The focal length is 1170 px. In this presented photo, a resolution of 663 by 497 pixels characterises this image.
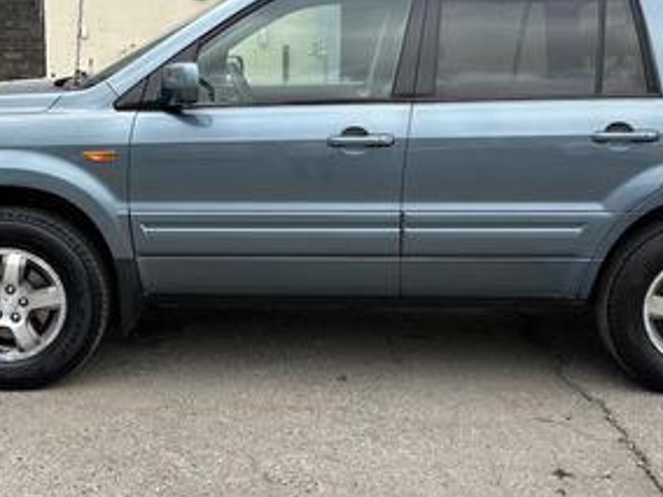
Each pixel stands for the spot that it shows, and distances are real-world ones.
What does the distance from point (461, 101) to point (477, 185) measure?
0.36 metres

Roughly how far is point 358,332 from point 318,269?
109cm

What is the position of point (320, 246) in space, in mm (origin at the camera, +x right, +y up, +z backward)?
(-44, 11, -4980)

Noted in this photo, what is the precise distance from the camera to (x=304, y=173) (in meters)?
4.93

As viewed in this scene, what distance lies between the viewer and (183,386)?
515cm

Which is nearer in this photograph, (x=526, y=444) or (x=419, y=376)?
(x=526, y=444)

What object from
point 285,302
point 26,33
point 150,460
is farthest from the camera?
point 26,33

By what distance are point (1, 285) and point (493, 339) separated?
2449 mm

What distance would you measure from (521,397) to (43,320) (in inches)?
81.6

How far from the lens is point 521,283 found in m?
5.05

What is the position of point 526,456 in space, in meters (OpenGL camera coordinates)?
(0.73, -0.77, -4.41)

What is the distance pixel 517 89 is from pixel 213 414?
1.86 m

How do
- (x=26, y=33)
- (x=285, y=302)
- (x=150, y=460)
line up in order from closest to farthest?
(x=150, y=460) → (x=285, y=302) → (x=26, y=33)

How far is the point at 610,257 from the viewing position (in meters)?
5.09

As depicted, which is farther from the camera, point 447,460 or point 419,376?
point 419,376

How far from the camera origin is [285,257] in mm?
5000

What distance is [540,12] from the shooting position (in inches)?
199

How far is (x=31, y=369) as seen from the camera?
5010 mm

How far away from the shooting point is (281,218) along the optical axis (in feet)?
16.3

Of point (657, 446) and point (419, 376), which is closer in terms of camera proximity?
point (657, 446)

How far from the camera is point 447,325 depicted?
624 centimetres

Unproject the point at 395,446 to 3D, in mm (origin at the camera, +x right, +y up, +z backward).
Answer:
(243, -748, -4485)

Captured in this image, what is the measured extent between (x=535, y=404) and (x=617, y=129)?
3.97 feet
